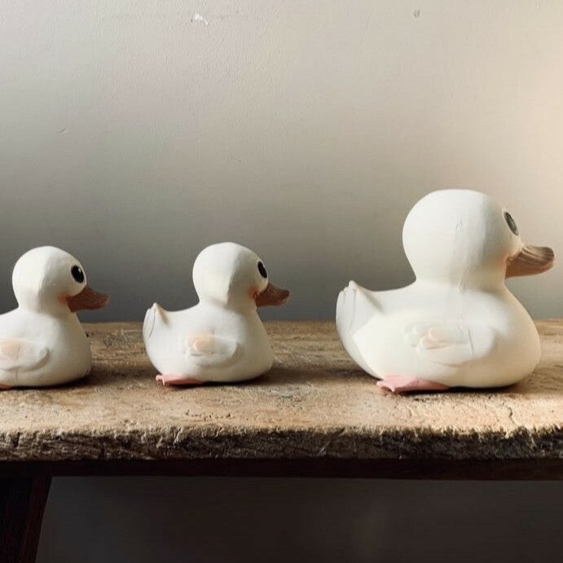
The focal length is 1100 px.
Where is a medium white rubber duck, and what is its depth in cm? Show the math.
Location: (449, 302)
Endpoints: (387, 387), (511, 216)
Size in pixels = sqrt((511 - 387)^2 + (387 - 216)^2) = 211 px
Real size ≈ 11.1 cm
Depth = focal length * real size / size in pixels = 1100 * 11.1 / 211 = 57.9 cm
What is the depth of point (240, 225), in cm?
78.1
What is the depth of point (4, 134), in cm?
75.6
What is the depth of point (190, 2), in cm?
73.1
